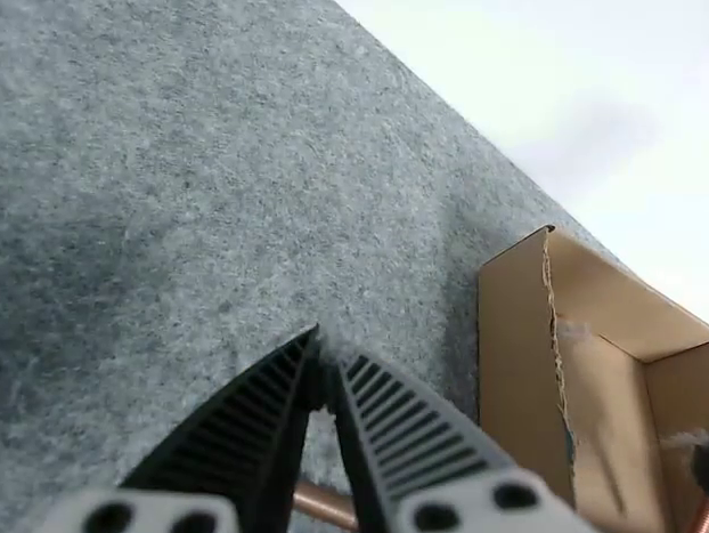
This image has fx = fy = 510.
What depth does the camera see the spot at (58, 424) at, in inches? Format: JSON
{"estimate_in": 5.9}
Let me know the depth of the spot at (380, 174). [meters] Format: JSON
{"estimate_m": 0.287}
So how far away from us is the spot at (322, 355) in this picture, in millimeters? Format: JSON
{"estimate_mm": 122}
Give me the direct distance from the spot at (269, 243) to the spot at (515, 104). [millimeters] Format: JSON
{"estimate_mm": 221}
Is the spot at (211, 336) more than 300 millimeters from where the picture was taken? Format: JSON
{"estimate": false}
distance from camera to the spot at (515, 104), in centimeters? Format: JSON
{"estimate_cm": 35.2}
